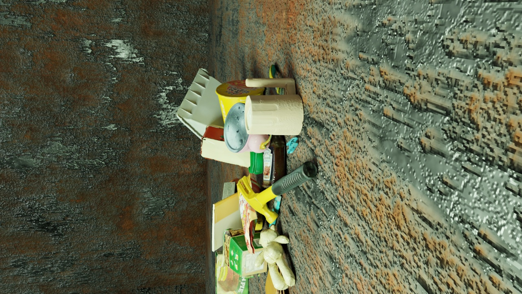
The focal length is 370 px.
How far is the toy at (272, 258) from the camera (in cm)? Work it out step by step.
Edges: (271, 226), (282, 290)
Actual size across the view ≈ 14.5 cm
Size in pixels = √((282 - 271)² + (290 - 226)²) = 65 px
Distance from the camera = focal length · actual size / size in pixels = 370 · 14.5 / 65 = 82.5 cm
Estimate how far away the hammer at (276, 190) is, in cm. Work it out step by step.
Edges: (311, 161), (262, 214)
Actual size across the view ≈ 15.2 cm
Size in pixels = √((311 - 262)² + (214 - 161)²) = 72 px
Distance from the camera = focal length · actual size / size in pixels = 370 · 15.2 / 72 = 78.1 cm
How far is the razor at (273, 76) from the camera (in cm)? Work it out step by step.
Edges: (271, 64), (282, 94)
Actual size across the view ≈ 7.5 cm
Size in pixels = √((282 - 271)² + (94 - 64)²) = 32 px
Distance from the camera = focal length · actual size / size in pixels = 370 · 7.5 / 32 = 86.7 cm
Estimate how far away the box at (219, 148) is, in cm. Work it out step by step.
Edges: (201, 142), (250, 153)
Actual size across the view ≈ 14.5 cm
Size in pixels = √((250 - 201)² + (153 - 142)²) = 50 px
Distance from the camera = focal length · actual size / size in pixels = 370 · 14.5 / 50 = 107.3 cm
